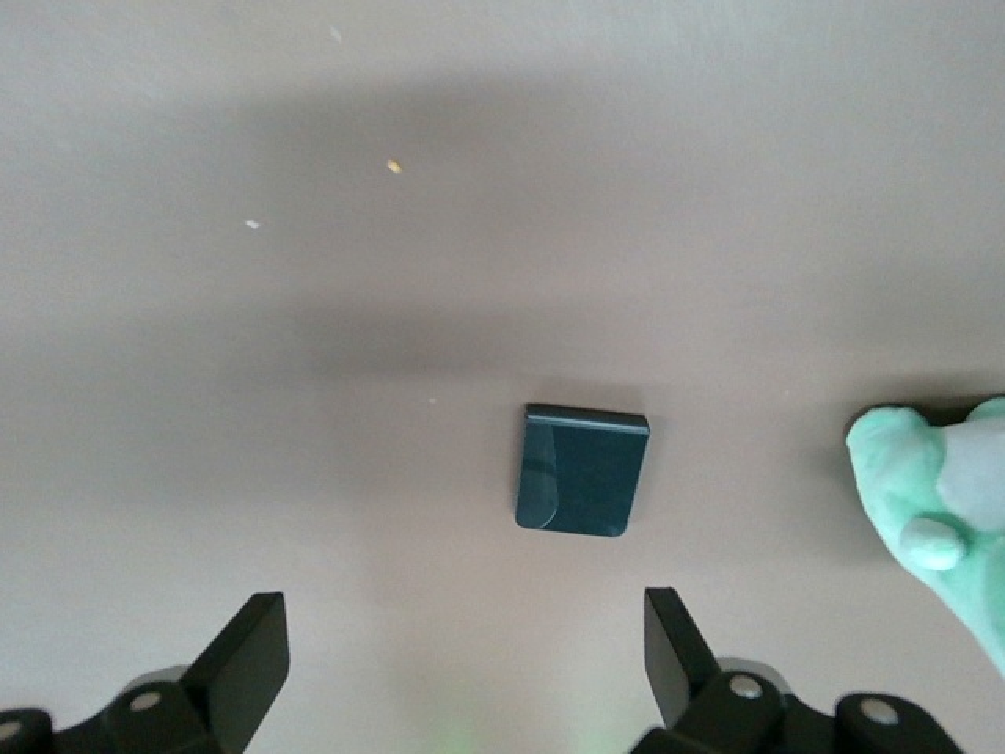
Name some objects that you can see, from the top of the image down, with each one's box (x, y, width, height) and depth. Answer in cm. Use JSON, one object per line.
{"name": "mint green plush toy", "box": [846, 397, 159, 278], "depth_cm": 28.3}
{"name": "dark teal box", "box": [517, 404, 133, 133], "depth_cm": 36.2}

